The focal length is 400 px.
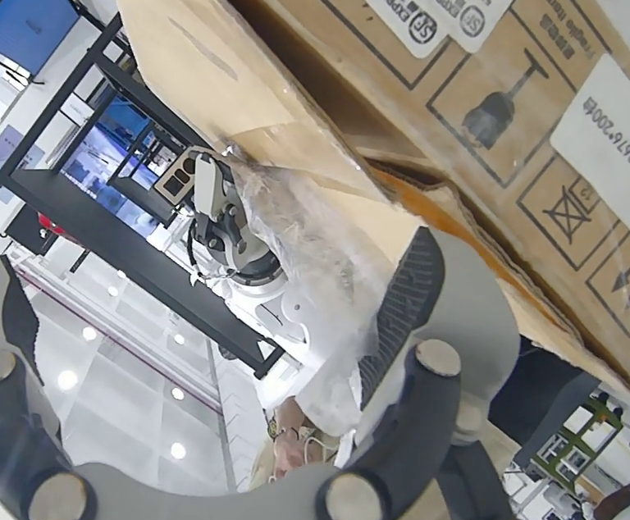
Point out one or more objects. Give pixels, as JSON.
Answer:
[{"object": "bunched-up tape", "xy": [303, 242]}]

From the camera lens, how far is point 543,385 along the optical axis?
94.2cm

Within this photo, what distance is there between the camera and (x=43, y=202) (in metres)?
0.72

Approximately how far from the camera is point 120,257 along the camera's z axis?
80.1 centimetres

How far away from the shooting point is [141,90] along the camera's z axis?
75.0 centimetres

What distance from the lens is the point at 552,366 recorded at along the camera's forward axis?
938mm
